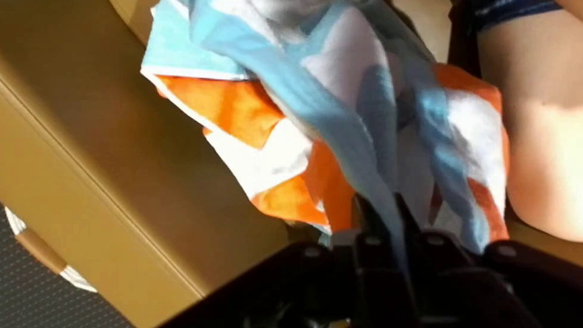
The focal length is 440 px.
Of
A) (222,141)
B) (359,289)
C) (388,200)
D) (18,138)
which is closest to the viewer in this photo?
(359,289)

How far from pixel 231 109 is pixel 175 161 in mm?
98

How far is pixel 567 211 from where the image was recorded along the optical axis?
1.483 feet

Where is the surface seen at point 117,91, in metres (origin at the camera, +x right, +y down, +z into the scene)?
(-0.191, -0.079, 0.490)

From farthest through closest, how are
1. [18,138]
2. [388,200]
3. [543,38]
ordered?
[543,38] → [18,138] → [388,200]

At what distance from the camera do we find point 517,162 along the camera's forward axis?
46.0cm

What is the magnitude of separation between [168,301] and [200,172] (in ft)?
0.575

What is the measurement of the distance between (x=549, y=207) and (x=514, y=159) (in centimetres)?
6.3

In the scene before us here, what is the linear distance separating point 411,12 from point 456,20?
0.055 meters

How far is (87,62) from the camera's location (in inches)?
18.40

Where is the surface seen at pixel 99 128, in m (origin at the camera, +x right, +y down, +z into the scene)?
(-0.186, -0.034, 0.432)

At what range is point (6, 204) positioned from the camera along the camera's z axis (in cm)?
41.6

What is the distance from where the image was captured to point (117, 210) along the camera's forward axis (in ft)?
1.358

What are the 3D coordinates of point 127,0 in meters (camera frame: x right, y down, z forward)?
(-0.207, -0.207, 0.569)

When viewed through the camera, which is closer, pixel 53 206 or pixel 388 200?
pixel 388 200

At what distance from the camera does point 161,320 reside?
1.543 ft

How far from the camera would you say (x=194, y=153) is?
57.8 centimetres

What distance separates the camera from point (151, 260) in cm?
43.6

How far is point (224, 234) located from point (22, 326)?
4.422ft

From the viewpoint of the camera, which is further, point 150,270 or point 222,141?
point 222,141

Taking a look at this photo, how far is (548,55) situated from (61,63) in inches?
18.50

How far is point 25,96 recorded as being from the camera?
37.5cm

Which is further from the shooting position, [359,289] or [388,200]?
[388,200]
